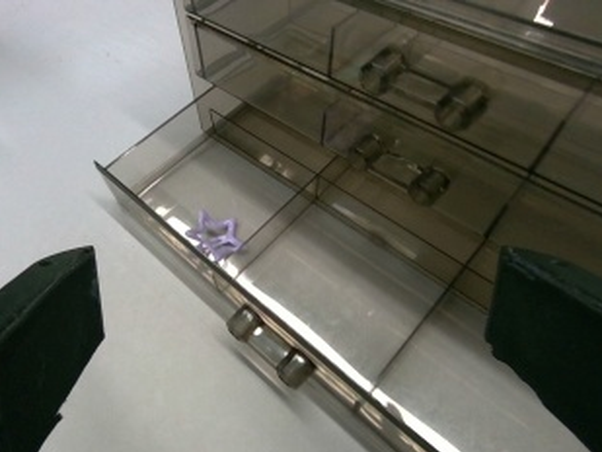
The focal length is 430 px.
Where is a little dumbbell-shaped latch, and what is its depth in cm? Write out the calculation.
Pixel: (460, 106)
Endpoints: (364, 66), (484, 112)
Apparent size = √((484 − 364)² + (112 − 66)²) = 129 px
True size ≈ 3.5 cm
Distance = focal length × true size / apparent size = 430 × 3.5 / 129 = 11.7 cm
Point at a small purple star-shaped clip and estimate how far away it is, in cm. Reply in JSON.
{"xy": [213, 232], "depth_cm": 20.3}
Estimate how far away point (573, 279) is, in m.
0.072
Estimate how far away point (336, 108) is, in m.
0.156
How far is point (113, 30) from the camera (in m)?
0.317
